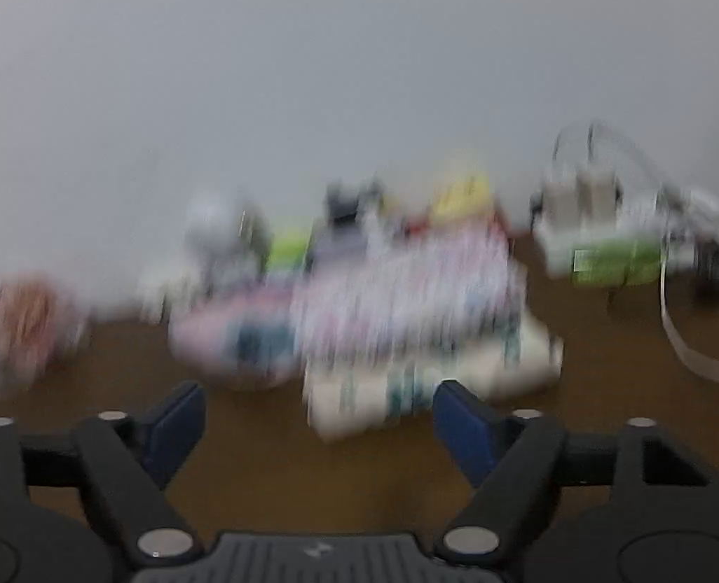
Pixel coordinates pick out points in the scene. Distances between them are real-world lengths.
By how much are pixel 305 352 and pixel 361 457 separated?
8.1 centimetres

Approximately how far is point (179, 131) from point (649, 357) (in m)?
0.530

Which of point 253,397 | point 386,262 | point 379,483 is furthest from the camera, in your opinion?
point 253,397

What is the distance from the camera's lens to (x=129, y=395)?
1.538 ft

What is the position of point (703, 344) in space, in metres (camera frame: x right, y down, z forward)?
(0.263, 0.043, 0.339)

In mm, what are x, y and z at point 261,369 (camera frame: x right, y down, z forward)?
(-85, 69, 452)

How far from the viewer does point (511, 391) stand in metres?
0.343

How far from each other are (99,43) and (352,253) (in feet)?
1.267

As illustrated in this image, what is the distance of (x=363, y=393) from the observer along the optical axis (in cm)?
34.9

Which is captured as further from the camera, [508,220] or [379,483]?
[508,220]

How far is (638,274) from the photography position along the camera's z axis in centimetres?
43.1

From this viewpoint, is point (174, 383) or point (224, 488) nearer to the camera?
point (224, 488)

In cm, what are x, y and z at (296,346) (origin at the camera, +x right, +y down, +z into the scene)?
(-4.1, 3.6, 34.6)

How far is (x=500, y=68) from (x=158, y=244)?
46.3cm

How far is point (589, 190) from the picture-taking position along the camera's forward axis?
0.462 m

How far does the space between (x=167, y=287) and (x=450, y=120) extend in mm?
394

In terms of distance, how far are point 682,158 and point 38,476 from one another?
663mm

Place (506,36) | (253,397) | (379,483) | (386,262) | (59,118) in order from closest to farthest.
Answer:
(379,483), (386,262), (253,397), (506,36), (59,118)

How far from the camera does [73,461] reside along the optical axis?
0.252 feet

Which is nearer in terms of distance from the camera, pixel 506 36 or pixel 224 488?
pixel 224 488

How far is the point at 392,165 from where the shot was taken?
572 mm

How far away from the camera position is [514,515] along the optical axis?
0.064 meters

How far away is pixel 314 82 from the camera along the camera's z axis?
1.743 feet
